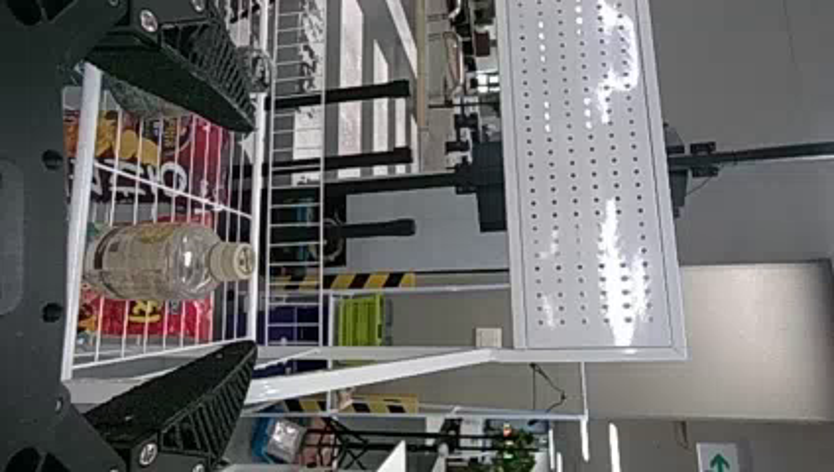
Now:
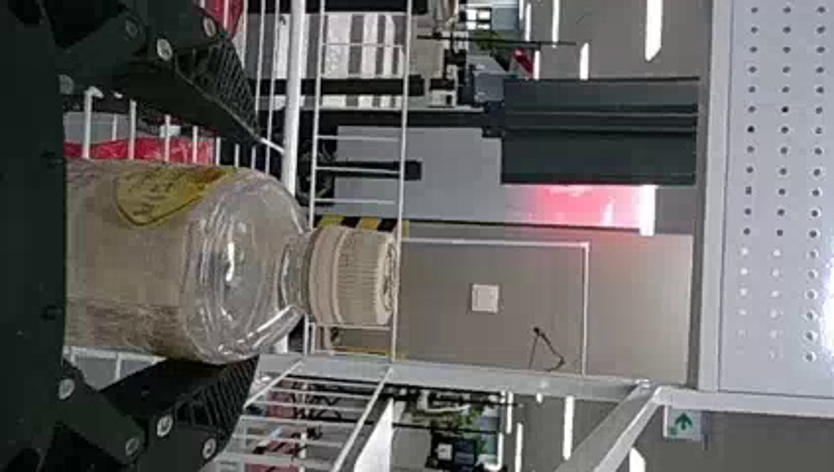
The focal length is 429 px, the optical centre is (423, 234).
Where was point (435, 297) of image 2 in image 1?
[442, 343]
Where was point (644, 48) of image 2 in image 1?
hidden
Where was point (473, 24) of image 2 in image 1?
[484, 88]
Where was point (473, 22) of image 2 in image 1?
[484, 86]
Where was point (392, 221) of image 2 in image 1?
[399, 275]
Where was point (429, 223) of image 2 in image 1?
[433, 274]
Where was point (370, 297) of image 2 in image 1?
[232, 262]
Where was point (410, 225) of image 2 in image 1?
[415, 277]
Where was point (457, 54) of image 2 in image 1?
[468, 117]
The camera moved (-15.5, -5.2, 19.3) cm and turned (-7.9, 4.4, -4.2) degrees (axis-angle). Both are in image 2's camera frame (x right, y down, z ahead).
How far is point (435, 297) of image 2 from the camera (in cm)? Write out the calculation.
In image 1: (442, 343)
Lens distortion: small
With the camera's turn undone = (442, 343) rotated by (7.9, -4.4, 4.2) degrees = (403, 282)
Parallax in x = 403 - 435 = -32 px
Pixels from centre = 403 - 423 = -20 px
Depth = (focal length · move right - pixels from centre · move ahead) / parallax = (429 · (-15.5) - (-20) · 19.3) / (-32) = (-6649.5 - (-386)) / (-32) = -6263.5 / (-32) = 195.7 cm
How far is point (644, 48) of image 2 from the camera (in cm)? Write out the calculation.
In image 1: hidden, so can't triangulate
Depth by eye ≈ 384.2 cm
